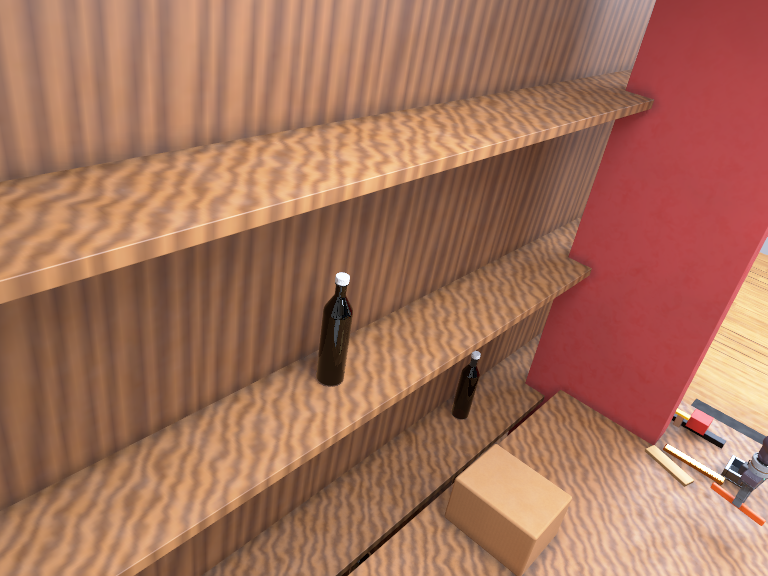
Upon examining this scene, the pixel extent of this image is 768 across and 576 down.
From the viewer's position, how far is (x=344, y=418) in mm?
1459

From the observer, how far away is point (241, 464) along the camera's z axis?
1302mm

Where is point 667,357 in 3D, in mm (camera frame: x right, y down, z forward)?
(997, 244, 2207)

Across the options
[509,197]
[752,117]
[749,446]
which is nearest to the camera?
[752,117]

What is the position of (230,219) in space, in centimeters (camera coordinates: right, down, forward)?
(-21.8, -9.7, 89.1)

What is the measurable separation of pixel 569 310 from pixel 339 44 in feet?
5.04

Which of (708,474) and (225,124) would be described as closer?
(225,124)

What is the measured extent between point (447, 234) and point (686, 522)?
123.9 cm

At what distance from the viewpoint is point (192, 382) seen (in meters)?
1.36

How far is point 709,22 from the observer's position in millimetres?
1807

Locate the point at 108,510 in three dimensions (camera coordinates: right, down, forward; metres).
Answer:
(-0.512, 0.414, 1.167)

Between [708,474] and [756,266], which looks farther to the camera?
[756,266]

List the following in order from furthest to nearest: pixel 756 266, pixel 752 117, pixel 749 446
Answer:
pixel 756 266
pixel 749 446
pixel 752 117

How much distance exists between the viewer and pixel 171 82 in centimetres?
100.3

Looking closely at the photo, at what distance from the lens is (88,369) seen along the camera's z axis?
1.14m

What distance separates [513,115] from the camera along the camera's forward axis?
1.57 metres

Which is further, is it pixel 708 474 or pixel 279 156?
pixel 708 474

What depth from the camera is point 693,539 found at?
2004 mm

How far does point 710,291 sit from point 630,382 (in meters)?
0.47

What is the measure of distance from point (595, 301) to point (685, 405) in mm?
683

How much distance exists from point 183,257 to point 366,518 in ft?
3.81

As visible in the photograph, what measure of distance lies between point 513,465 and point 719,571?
70.6 cm

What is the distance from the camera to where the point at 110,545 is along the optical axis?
1109 mm
